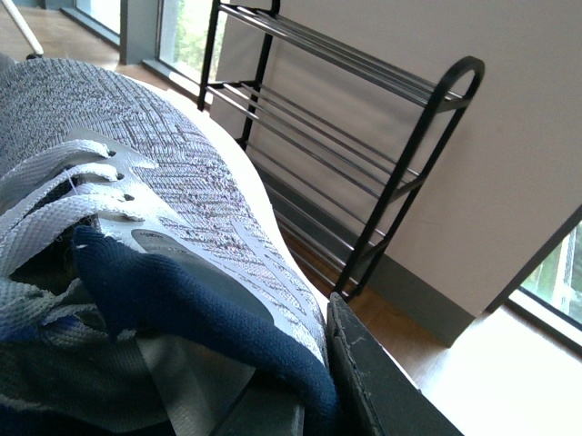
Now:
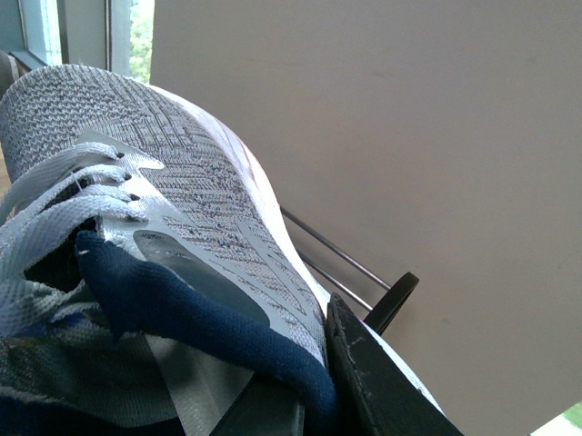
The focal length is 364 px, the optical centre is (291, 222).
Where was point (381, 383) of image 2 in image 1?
on the gripper
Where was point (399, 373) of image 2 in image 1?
on the gripper
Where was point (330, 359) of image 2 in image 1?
on the gripper
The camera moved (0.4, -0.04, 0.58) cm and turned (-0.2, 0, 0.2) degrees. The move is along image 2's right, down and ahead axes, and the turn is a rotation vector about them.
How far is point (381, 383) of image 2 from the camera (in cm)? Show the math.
Same point in image 1: it moves with the camera, so can't triangulate
Depth ~ 6.5 cm
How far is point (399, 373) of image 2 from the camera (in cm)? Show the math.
Same point in image 1: it moves with the camera, so can't triangulate
Depth ~ 6.8 cm
